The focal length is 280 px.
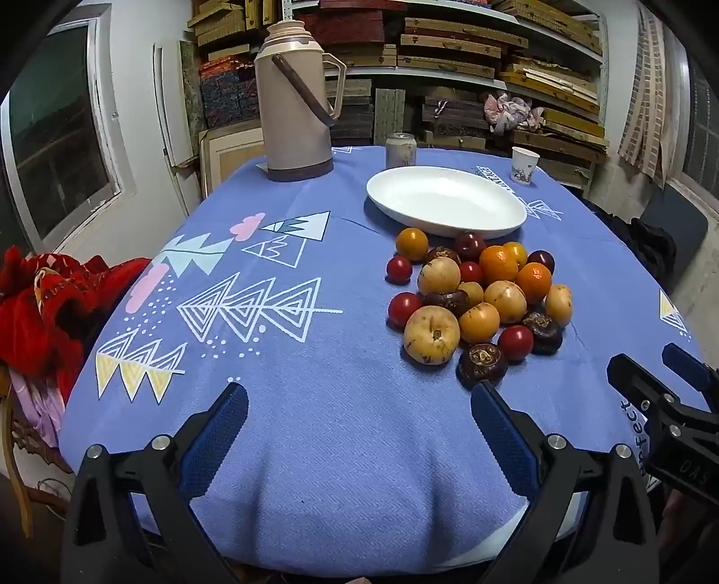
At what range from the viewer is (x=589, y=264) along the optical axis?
1.044 ft

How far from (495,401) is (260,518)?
0.522 ft

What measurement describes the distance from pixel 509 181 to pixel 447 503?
2.197ft

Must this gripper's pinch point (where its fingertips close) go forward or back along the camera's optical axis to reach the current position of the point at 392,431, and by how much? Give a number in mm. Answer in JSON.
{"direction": "forward", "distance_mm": 49}

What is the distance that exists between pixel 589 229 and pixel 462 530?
0.564m

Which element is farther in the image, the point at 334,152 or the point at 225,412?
the point at 334,152

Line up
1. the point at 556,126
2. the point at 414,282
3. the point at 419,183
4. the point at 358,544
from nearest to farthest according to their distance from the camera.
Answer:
the point at 358,544, the point at 414,282, the point at 419,183, the point at 556,126

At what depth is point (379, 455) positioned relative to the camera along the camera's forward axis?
167 millimetres

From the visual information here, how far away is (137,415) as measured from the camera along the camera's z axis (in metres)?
0.176

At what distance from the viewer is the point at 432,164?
601 millimetres

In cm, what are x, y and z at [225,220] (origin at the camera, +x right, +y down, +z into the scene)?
(-23.5, -14.8, 42.5)

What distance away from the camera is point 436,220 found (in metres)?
0.386

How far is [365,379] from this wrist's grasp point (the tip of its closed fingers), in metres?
0.085

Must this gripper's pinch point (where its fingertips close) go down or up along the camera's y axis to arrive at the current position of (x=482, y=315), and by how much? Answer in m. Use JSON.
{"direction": "up", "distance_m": 0.027}

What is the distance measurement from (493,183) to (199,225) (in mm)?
537

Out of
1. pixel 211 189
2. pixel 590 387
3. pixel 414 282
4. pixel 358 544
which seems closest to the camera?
pixel 358 544

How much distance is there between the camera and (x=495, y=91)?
42.20 inches

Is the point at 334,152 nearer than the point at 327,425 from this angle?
No

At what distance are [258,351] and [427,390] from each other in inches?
5.80

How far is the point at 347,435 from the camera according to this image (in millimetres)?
179

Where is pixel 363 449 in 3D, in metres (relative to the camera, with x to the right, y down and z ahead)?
(0.002, 0.098, 0.171)

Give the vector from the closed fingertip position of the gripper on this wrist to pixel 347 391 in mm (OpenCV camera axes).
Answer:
(-10, 31, 74)

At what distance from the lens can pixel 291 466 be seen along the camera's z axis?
0.528 ft

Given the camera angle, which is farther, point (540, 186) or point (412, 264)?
point (540, 186)

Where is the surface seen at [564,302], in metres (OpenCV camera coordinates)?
(0.201, -0.003, 0.219)

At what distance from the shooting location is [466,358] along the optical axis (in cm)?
20.3

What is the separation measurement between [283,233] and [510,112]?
1.465 m
